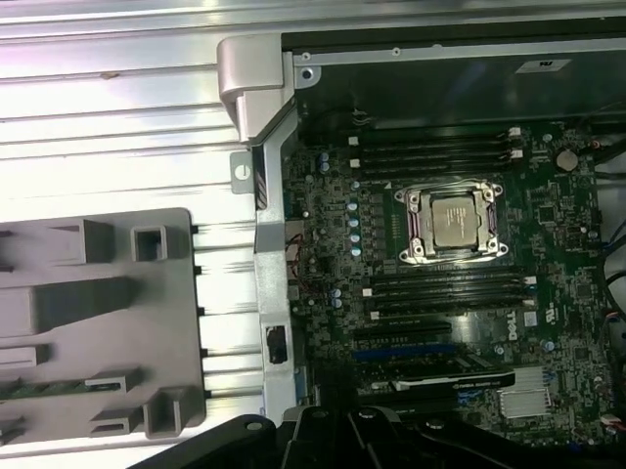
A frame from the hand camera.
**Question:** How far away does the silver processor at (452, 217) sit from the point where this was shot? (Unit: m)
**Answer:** about 0.354 m

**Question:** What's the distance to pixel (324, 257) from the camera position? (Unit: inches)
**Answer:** about 14.0 in

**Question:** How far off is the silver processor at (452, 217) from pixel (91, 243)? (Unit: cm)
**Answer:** about 32.2 cm

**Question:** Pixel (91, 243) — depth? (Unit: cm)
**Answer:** about 33.6 cm

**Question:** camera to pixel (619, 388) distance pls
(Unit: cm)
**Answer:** about 35.8 cm

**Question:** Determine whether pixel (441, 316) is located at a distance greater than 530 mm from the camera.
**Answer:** no

